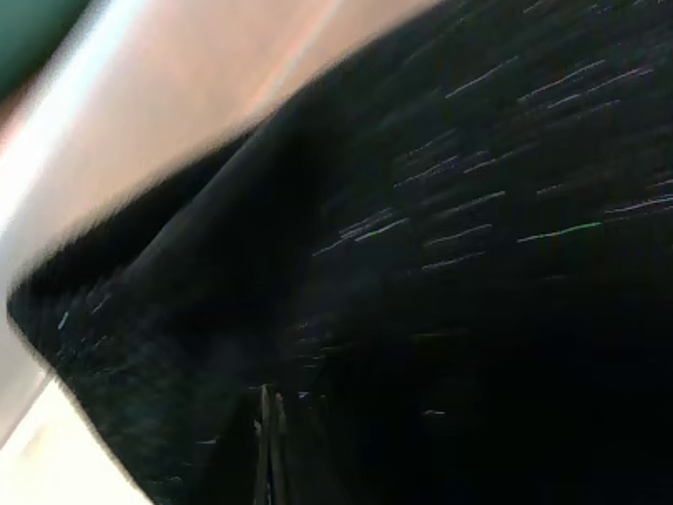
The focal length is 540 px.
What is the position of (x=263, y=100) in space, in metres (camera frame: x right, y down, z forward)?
(-0.030, -0.062, 0.215)

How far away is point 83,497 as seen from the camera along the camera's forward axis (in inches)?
8.30

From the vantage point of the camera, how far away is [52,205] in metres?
0.224

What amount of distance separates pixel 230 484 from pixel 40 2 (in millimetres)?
210

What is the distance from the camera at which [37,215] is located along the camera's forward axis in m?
0.225

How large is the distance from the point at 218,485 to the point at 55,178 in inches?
8.15

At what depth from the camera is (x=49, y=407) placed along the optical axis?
0.217m

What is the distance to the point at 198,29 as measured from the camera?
8.71 inches

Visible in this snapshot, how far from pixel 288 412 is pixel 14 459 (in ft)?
0.651

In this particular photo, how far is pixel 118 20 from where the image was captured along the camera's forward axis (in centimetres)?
22.3

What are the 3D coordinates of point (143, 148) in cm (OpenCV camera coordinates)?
(-8.2, -4.4, 22.0)

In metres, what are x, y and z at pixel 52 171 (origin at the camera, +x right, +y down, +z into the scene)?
(-0.127, -0.036, 0.226)

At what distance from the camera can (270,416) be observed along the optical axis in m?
0.082

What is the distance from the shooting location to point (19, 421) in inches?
8.60

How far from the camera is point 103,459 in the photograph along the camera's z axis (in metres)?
0.211

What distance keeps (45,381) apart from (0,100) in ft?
0.416
